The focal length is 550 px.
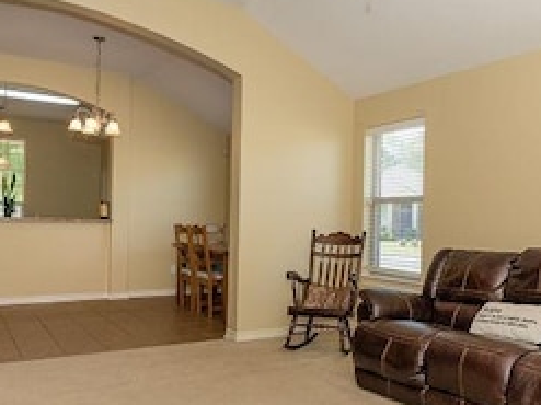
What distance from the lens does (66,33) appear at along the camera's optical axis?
246 inches

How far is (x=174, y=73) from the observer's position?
7.16 m

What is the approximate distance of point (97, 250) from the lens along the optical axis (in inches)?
300

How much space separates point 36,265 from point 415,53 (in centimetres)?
532

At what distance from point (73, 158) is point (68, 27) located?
4929 millimetres

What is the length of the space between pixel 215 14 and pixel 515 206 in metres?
3.12

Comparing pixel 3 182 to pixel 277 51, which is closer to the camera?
pixel 277 51

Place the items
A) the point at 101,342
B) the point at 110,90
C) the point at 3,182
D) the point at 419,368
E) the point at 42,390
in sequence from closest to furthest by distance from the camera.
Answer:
the point at 419,368 < the point at 42,390 < the point at 101,342 < the point at 110,90 < the point at 3,182

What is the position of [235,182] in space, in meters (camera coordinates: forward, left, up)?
(5.24, 0.27, 0.17)

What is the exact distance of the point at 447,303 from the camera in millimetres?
3687

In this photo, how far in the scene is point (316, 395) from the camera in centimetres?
343

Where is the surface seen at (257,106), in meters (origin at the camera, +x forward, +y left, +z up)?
(5.27, 0.06, 0.89)

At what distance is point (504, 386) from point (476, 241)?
185cm

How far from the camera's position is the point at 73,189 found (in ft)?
34.9

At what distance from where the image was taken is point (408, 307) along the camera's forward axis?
146 inches

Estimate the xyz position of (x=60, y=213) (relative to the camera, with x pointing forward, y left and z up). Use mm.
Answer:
(10564, 3584, -230)

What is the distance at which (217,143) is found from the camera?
8.47 meters

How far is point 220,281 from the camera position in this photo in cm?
637

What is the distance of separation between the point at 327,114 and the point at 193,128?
10.1 ft

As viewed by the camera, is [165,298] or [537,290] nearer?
[537,290]

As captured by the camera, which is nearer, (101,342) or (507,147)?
(507,147)

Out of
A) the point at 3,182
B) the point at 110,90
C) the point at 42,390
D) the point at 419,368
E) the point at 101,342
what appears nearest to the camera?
the point at 419,368

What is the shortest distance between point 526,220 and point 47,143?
886 cm
